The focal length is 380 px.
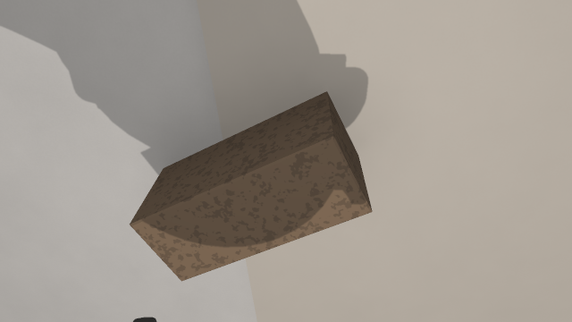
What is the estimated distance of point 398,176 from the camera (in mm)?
199

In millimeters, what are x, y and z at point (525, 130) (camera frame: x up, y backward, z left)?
(15, -183, -116)

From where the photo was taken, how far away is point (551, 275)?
0.231 meters

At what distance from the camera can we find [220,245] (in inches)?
6.51

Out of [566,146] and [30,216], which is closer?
[566,146]

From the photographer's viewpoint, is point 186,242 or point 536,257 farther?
point 536,257

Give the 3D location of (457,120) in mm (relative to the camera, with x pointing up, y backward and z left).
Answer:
(19, -182, -82)

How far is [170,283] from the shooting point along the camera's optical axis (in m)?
0.251

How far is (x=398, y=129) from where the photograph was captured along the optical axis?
0.185 metres

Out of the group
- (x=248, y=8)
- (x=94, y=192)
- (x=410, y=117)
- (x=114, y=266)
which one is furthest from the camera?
(x=114, y=266)

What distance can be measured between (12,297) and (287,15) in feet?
0.881

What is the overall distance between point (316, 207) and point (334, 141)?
3.0 centimetres

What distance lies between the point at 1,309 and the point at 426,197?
0.989 ft

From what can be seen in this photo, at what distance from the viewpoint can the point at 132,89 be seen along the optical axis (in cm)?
18.2

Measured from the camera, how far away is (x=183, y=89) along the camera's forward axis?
18.1 cm

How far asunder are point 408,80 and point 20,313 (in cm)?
30.5

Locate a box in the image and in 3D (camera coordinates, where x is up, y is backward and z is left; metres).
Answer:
(255,190), at (-0.012, -0.150, 0.012)

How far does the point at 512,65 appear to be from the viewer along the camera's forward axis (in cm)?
16.7
